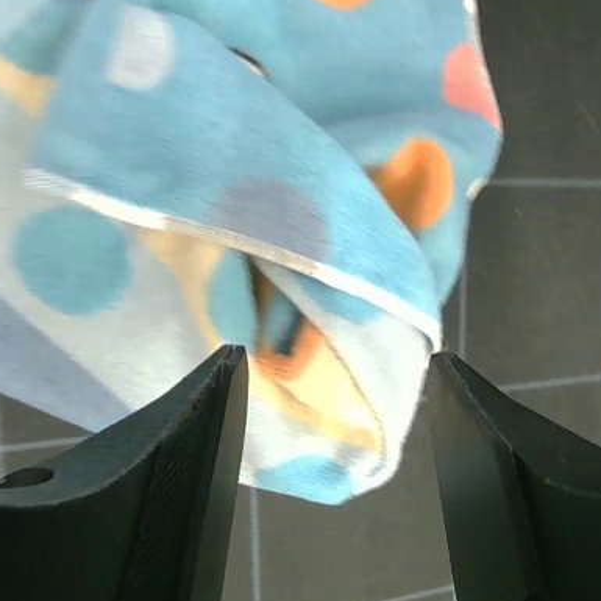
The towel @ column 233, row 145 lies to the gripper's left.
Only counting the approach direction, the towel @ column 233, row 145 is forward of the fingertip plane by 9 cm.
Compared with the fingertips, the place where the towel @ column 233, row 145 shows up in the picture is higher.
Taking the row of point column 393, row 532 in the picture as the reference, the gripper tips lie above it.
